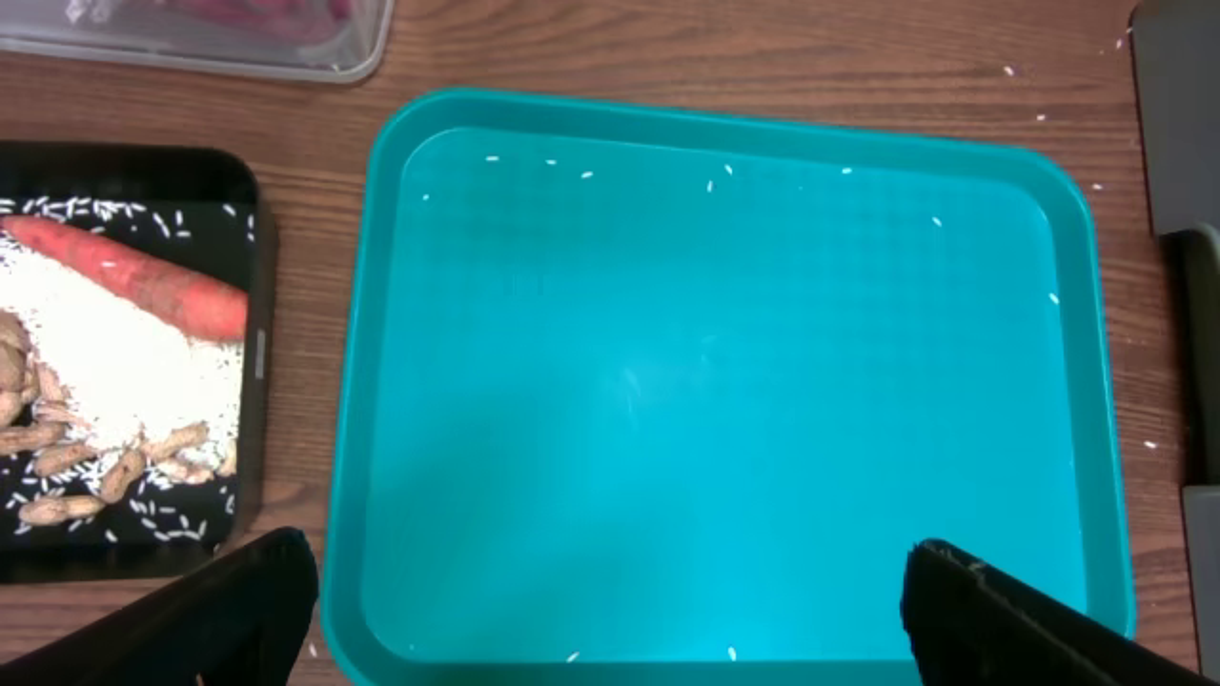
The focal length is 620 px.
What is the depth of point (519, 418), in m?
0.315
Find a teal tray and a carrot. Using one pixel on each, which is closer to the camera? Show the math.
Teal tray: pixel (725, 383), depth ≈ 33.2 cm
Carrot: pixel (143, 284), depth ≈ 27.5 cm
Comparison: 27.5 < 33.2
Answer: carrot
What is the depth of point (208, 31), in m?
0.300
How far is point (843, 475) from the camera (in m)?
0.332
